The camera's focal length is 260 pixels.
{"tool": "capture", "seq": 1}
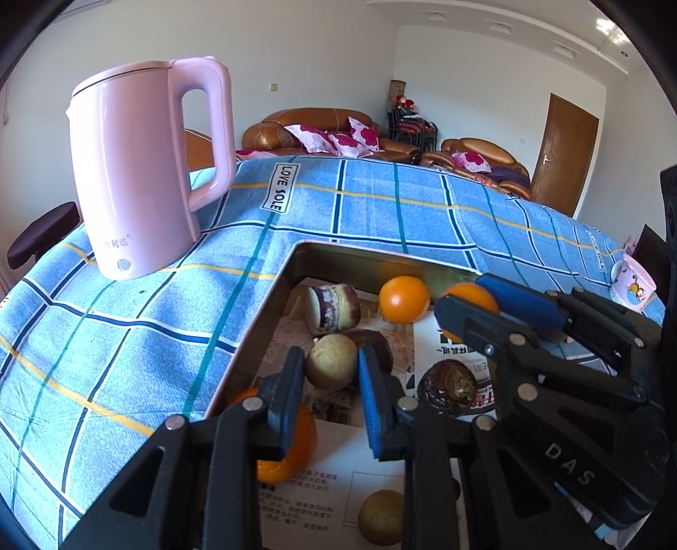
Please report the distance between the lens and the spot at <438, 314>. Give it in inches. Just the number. 5
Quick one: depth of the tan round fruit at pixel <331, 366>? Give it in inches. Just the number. 4
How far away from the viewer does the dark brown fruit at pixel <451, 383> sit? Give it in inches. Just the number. 5
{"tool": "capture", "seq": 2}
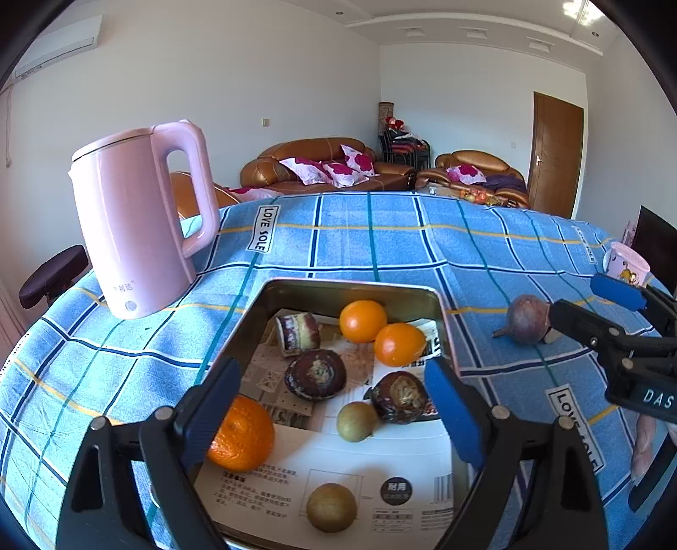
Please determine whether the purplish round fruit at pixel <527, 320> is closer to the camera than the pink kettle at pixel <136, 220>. Yes.
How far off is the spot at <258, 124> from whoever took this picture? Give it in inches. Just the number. 85
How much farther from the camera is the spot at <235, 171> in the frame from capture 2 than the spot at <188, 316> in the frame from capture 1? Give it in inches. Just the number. 79
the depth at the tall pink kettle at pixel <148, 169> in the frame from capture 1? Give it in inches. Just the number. 7
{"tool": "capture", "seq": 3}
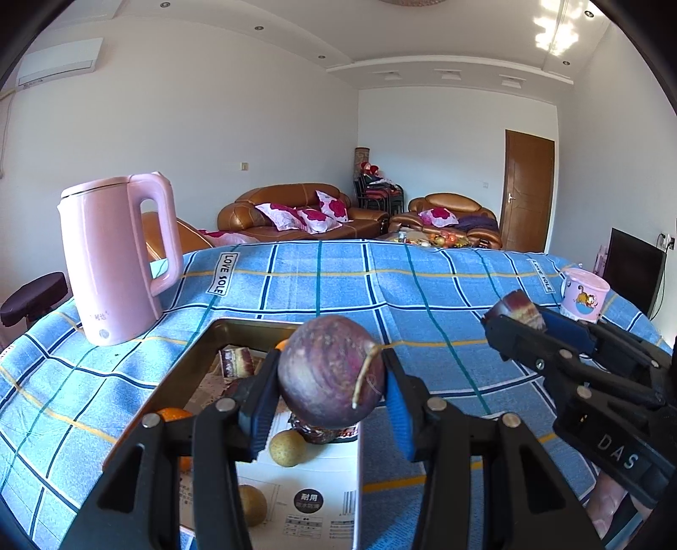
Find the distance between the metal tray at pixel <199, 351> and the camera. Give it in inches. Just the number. 8
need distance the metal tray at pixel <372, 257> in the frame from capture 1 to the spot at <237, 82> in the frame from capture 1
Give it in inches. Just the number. 98
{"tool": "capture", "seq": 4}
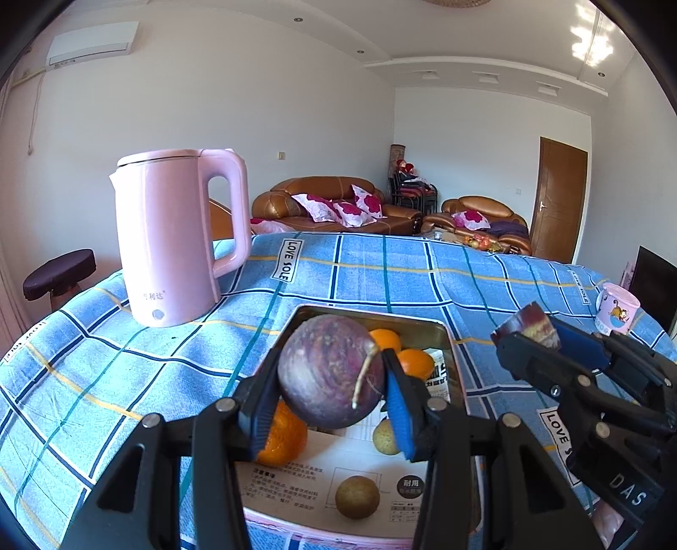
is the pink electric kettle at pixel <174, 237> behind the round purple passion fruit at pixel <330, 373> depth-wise Yes.
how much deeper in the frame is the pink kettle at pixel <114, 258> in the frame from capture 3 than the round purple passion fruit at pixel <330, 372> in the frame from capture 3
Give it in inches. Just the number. 6
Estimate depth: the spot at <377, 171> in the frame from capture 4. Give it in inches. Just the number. 154
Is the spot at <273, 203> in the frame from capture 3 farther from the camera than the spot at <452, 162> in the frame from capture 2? No.
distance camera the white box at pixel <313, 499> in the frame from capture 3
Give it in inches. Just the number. 5
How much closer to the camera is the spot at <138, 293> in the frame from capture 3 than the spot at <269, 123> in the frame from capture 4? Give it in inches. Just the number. 76
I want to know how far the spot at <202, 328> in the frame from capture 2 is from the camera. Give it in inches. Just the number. 9
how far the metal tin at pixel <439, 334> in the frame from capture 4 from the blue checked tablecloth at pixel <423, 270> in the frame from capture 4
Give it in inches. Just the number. 7
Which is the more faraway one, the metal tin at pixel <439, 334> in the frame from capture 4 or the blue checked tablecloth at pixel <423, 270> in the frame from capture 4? blue checked tablecloth
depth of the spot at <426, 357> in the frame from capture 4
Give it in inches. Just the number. 8
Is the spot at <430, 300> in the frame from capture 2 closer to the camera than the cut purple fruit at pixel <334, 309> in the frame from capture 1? No.
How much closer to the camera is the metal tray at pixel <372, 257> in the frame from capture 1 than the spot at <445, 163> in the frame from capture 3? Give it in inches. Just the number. 131
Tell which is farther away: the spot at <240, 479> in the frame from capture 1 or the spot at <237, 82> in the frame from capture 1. spot at <237, 82> in the frame from capture 1
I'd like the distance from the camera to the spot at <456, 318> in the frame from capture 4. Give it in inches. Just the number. 12
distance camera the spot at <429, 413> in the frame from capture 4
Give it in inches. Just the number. 3
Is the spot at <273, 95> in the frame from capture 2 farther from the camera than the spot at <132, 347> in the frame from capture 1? Yes.
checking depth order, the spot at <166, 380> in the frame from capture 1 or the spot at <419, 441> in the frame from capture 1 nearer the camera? spot at <419, 441> in the frame from capture 1
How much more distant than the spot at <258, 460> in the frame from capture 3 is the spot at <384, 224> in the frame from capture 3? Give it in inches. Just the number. 130
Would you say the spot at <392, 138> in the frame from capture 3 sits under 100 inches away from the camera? No.
